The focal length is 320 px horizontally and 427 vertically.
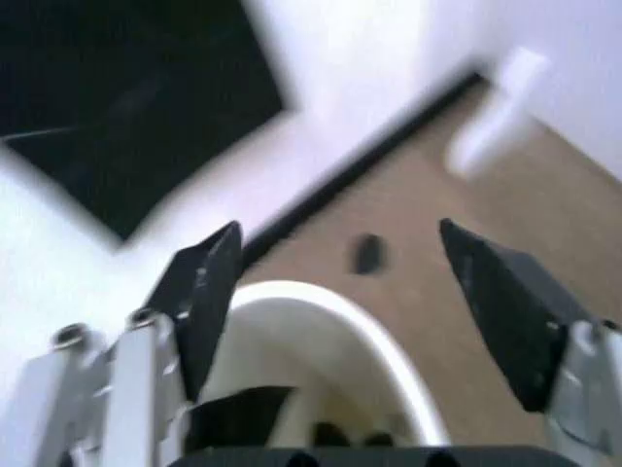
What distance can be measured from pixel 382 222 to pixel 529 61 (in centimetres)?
27.9

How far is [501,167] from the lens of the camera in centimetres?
50.3

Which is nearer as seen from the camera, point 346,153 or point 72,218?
point 72,218

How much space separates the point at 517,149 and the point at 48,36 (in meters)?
0.629

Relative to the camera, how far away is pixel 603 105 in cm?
39.3

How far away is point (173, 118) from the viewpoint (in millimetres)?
402

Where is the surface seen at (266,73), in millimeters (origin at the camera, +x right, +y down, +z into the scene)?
(-54, -155, 407)

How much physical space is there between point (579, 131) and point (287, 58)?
42.0cm

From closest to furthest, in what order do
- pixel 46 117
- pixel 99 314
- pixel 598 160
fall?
pixel 46 117 < pixel 598 160 < pixel 99 314

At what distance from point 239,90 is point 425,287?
337 mm

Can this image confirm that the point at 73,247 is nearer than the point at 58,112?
No

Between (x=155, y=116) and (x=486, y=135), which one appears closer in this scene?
(x=155, y=116)

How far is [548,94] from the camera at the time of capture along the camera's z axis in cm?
46.4

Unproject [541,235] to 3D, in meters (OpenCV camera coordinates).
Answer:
(0.325, 0.002, 0.437)

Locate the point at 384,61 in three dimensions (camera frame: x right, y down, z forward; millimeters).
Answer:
(123, -209, 512)

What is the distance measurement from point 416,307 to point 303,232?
239mm

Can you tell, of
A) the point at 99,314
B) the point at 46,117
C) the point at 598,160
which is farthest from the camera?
the point at 99,314

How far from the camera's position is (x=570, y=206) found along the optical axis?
17.19 inches

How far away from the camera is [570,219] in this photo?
1.411 ft

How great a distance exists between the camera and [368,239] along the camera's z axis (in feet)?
1.799

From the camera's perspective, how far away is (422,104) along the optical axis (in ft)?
1.938

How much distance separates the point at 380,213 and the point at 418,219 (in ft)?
0.216

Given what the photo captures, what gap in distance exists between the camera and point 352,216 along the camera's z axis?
1.916 feet
